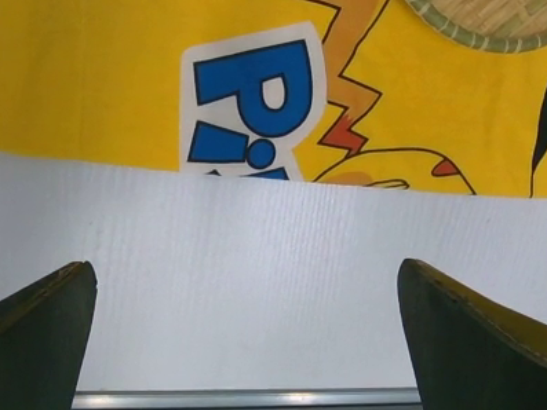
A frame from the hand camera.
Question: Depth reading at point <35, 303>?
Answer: About 107 mm.

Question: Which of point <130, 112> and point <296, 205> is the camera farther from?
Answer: Point <296, 205> lies farther out.

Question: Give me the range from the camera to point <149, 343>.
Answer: Looks like 321 mm.

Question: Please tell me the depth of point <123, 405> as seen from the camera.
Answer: Depth: 328 mm.

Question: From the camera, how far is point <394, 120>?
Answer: The depth is 322 mm.

